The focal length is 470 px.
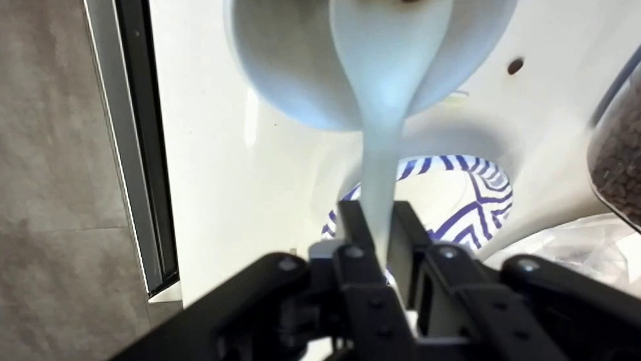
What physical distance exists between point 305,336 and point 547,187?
0.359 m

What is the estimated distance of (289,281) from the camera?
11.4 centimetres

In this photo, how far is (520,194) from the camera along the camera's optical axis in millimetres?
421

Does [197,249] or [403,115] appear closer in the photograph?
[403,115]

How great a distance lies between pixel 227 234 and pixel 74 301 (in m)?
1.924

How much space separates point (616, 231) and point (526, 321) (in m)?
0.400

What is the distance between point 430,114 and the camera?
332mm

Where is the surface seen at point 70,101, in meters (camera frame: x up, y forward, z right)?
(0.217, 1.259, -0.685)

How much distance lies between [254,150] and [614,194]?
233 millimetres

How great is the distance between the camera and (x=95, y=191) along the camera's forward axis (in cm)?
152.3

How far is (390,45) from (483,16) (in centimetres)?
3.4

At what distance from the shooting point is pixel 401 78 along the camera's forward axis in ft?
0.527

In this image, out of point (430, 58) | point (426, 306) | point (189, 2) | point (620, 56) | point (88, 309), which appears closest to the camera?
point (426, 306)

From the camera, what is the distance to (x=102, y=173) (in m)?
1.472

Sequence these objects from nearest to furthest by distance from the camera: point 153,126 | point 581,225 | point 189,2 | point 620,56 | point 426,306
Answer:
point 426,306 < point 189,2 < point 620,56 < point 153,126 < point 581,225

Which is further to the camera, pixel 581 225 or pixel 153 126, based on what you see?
pixel 581 225

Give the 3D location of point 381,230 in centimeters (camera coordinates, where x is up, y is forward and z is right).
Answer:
(-1.8, 16.9, 2.1)

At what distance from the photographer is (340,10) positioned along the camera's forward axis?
6.03 inches

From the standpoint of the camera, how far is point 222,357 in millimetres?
93

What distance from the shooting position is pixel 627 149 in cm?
30.2

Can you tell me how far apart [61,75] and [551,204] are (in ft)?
3.924

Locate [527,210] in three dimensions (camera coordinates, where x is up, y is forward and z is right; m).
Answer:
(-0.028, 0.441, 0.185)
